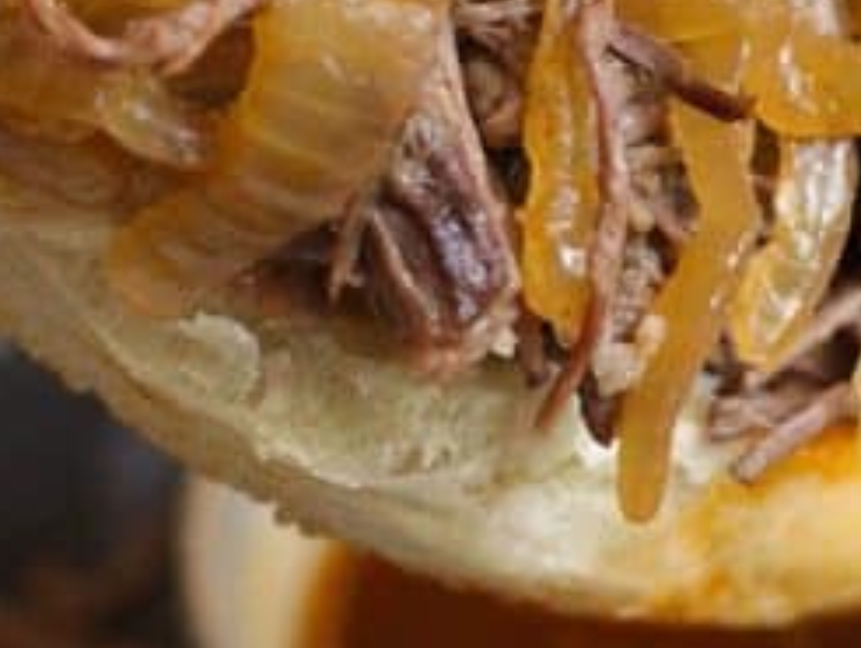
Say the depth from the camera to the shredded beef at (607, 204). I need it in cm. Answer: 32.3
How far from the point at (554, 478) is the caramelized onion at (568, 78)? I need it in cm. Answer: 3.3
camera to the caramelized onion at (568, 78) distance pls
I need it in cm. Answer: 32.3
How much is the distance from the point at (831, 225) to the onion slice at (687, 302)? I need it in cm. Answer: 1.5
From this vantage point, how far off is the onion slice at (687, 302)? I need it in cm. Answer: 33.0
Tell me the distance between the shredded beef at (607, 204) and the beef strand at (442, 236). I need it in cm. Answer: 1.2
